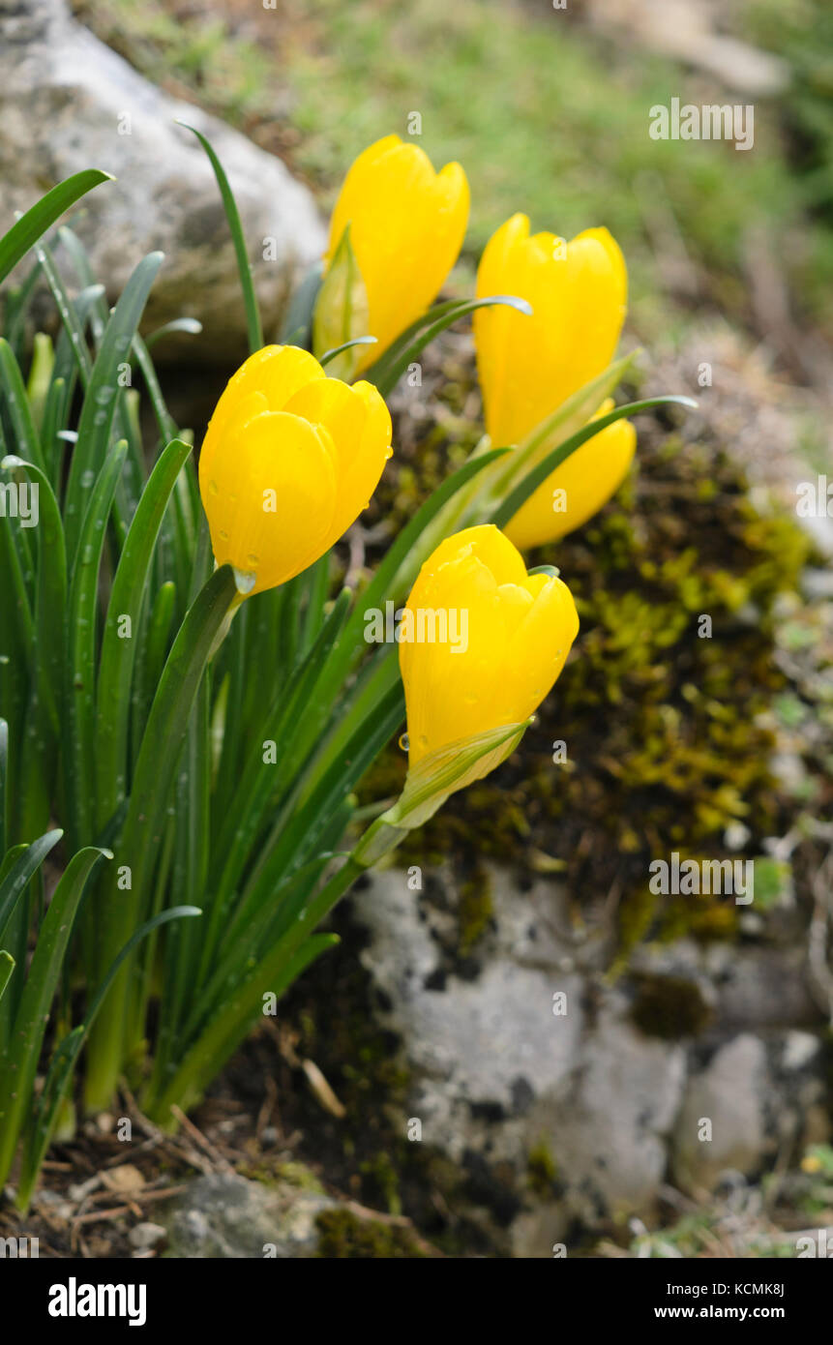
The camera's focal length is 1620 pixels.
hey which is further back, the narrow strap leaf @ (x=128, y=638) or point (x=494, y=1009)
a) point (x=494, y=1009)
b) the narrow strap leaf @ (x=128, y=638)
a) point (x=494, y=1009)
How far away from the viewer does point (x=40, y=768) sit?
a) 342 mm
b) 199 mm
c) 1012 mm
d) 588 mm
a) 342 mm
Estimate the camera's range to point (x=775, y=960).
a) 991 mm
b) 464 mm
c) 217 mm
b) 464 mm
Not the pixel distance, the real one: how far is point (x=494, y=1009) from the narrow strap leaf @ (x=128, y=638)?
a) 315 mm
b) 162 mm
b) 162 mm
